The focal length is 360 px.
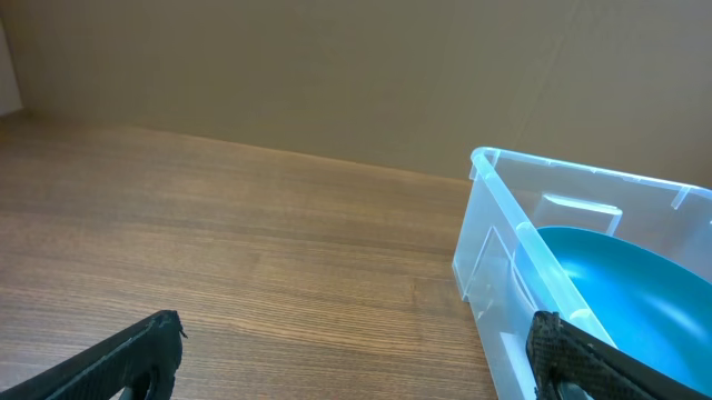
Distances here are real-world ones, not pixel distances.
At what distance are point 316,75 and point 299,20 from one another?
0.079 metres

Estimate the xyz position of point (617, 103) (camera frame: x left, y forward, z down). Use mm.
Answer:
(-410, 560, -152)

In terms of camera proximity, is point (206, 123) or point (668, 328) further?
point (206, 123)

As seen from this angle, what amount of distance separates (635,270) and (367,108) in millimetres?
407

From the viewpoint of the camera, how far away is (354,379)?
27.2cm

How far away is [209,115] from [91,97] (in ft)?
0.624

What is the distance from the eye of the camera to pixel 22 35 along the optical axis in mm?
535

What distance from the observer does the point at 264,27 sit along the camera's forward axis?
523 millimetres

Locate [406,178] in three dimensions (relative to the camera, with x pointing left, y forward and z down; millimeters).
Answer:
(-82, 598, -37)

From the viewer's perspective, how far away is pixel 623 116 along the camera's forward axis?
0.570m

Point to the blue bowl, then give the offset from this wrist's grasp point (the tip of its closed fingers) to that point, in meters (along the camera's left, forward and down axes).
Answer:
(623, 290), offset (-0.274, 0.270, 0.058)

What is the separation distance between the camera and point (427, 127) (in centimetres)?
59.1

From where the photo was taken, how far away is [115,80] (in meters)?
0.566

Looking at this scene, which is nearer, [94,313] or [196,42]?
[94,313]

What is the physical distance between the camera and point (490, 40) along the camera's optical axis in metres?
0.521

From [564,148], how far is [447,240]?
306 millimetres

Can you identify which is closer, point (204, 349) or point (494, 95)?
point (204, 349)

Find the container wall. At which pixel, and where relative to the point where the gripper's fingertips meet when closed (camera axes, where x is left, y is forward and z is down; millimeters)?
(496, 256), offset (-119, 208, 13)

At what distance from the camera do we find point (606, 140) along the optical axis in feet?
1.943
